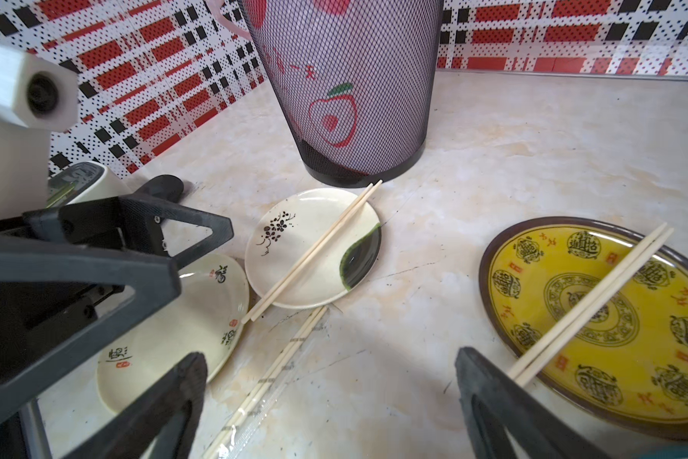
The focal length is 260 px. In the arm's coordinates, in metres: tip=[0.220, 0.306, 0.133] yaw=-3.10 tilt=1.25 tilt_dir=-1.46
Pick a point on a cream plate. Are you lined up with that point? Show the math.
Cream plate: pixel (197, 324)
Where the gripper would land if lowered vertically: (367, 432)
Error right in the image ≈ -0.166 m
Error up in the image ≈ 0.087 m
Image right, in the arm's axes = (cos(yaw), sin(yaw)) = (cos(-3.10), sin(-3.10)) = (-0.999, -0.042)
Image up, in the arm's axes = (-sin(yaw), cos(yaw)) = (0.042, -0.999)
Move = error right * image right + error up * image up = -0.166 * (-0.999, -0.042) + 0.087 * (0.042, -0.999) = (0.169, -0.080) m
Target = tip + move = (0.220, 0.306) + (0.169, -0.080) = (0.389, 0.226) m
Distance to move = sqrt(0.169^2 + (-0.080)^2) = 0.187 m
Lined up (within 0.02 m)? 0.187 >= 0.02, so no
